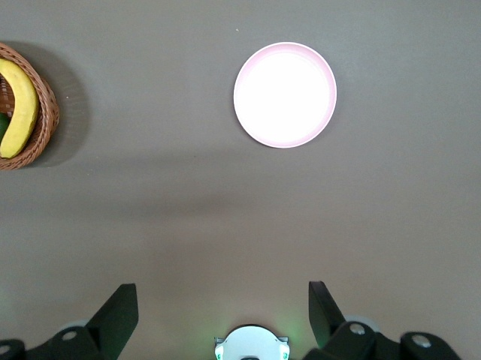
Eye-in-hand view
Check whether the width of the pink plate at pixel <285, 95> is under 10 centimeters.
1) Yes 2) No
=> 2
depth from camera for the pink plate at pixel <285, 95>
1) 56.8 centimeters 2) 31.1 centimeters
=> 1
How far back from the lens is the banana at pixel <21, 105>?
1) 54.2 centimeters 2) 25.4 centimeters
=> 1
